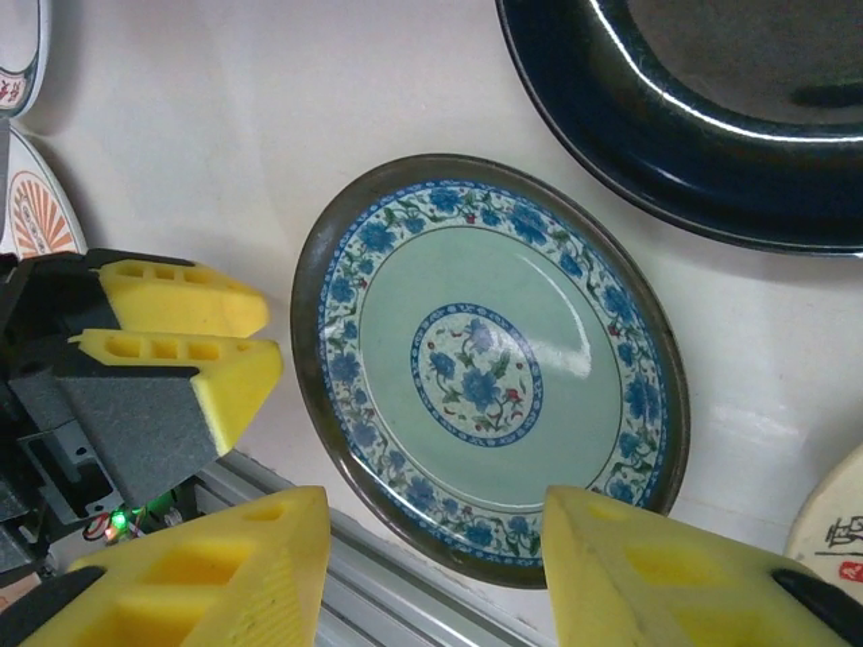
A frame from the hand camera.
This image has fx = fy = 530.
Would cropping away the right half of the photo leave the orange design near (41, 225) in it?
=> yes
If I tell the robot to shift its gripper rightward in the camera frame, will that help it reach the orange design?
=> no
